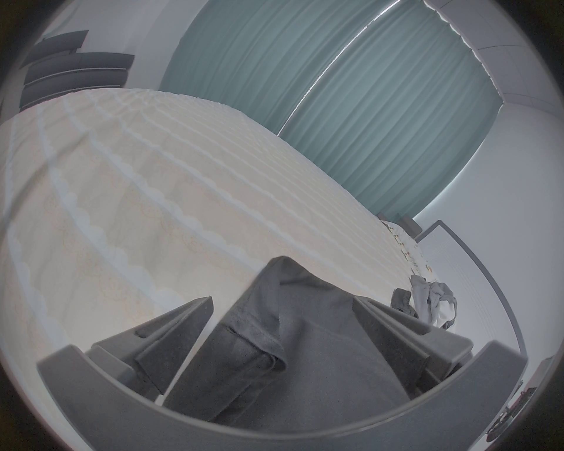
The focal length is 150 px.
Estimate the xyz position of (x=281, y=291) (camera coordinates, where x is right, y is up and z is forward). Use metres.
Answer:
(0.000, -0.070, 0.154)

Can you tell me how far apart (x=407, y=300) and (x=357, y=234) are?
258 millimetres

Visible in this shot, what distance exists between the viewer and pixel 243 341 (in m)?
0.095

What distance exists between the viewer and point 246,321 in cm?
10.4

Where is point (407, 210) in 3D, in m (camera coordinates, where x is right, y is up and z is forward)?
(1.423, 0.169, 1.418)

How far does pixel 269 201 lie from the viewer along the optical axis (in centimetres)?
27.2

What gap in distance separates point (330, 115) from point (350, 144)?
31.5cm

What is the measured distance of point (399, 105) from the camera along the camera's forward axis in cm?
90.1

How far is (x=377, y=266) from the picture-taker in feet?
1.295

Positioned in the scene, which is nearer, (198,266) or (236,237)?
(198,266)

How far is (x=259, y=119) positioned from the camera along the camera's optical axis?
4.040ft

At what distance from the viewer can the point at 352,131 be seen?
1145 mm

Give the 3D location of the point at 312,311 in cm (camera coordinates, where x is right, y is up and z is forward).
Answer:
(3.4, -9.5, 15.3)

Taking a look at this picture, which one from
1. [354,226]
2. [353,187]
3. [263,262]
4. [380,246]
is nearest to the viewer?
[263,262]

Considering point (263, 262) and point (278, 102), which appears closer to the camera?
point (263, 262)

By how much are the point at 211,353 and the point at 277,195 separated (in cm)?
27.5

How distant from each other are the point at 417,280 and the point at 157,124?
1037mm

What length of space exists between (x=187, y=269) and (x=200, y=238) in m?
0.037

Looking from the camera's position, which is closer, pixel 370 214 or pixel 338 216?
pixel 338 216

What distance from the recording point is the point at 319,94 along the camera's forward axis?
1034mm

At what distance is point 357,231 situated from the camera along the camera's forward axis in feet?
1.625

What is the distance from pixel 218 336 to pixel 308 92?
1563 millimetres

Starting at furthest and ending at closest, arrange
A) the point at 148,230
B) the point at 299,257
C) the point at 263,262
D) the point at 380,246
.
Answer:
the point at 380,246 > the point at 299,257 > the point at 263,262 > the point at 148,230
